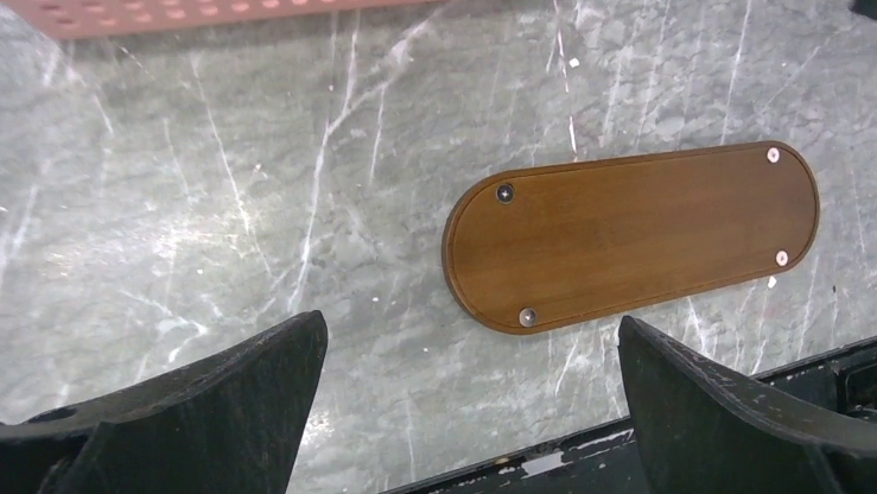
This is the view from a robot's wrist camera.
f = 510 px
How far does the arm still need to advance before the fingertips are even with the pink basket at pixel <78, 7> (centimetres)? roughly 14.3 centimetres
Sideways distance, fingertips to the pink basket (centimetres)? left: 17.4 centimetres
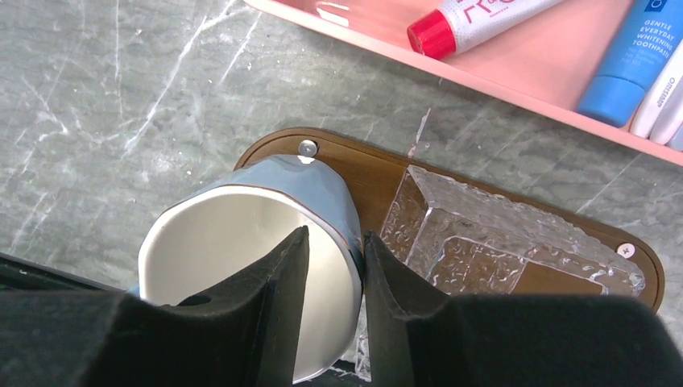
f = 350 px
How far does the arm still need to advance before the fingertips are even with the blue tube at pixel <648, 36> (centimetres)? roughly 11.3 centimetres
Sideways distance, fingertips to the red cap (centimetres)? right: 5.3 centimetres
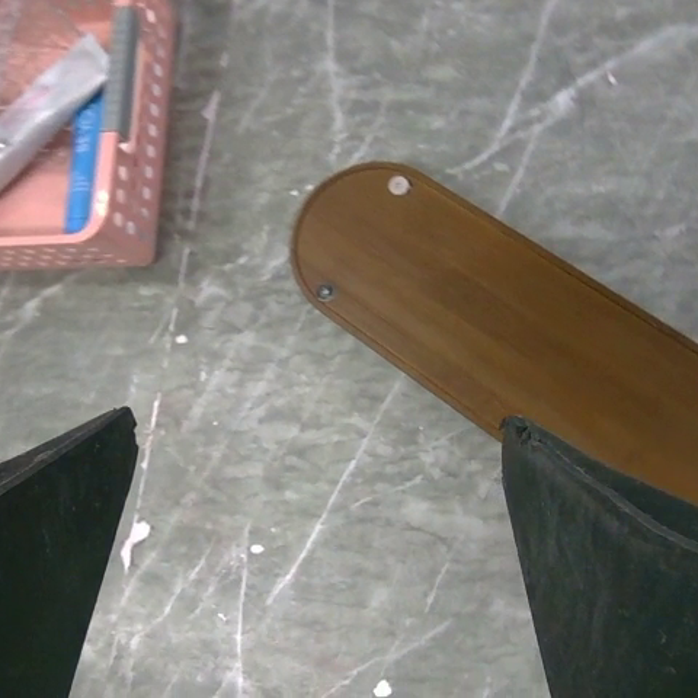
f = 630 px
How far does the arm still need to advance before the fingertips are even with the wooden tray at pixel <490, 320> (centimetres)? roughly 15.5 centimetres
Sideways distance, fingertips to the wooden tray (centimetres)? right: 9.0 centimetres
